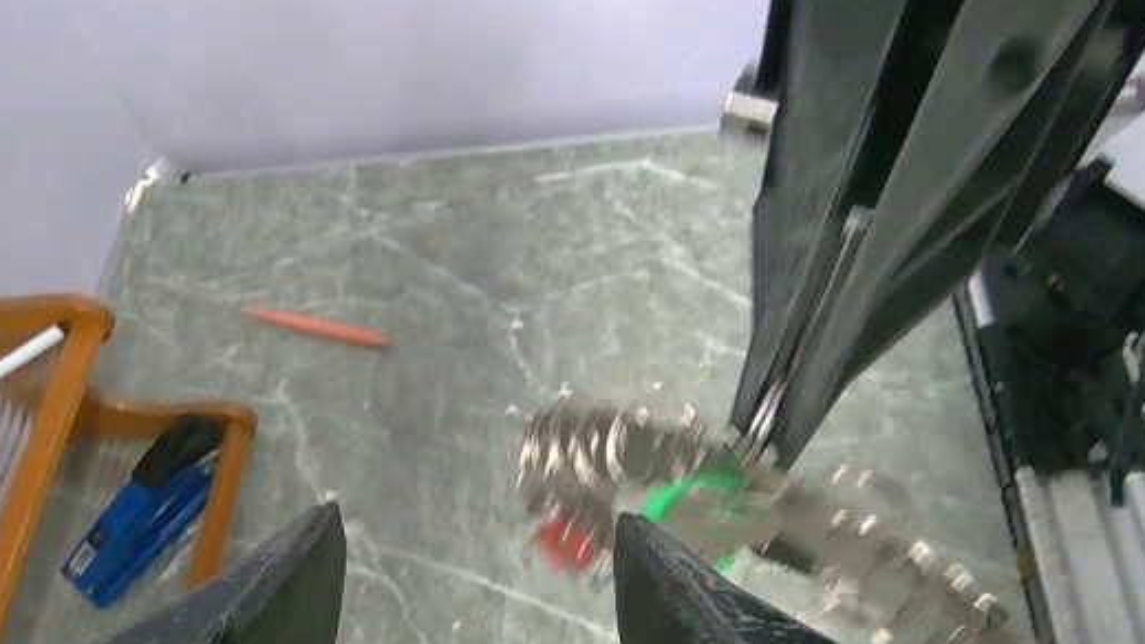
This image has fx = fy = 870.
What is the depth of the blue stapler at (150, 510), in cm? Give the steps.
Real size ≈ 14.8 cm
Endpoints: (86, 594), (217, 425)
Size in the image = √((217 − 86)² + (594 − 425)²) = 214 px
Depth = focal length × real size ÷ size in the image = 870 × 14.8 ÷ 214 = 60.2 cm
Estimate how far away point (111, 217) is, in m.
0.831
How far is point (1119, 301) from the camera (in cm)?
47.0
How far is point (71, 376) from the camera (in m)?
0.530
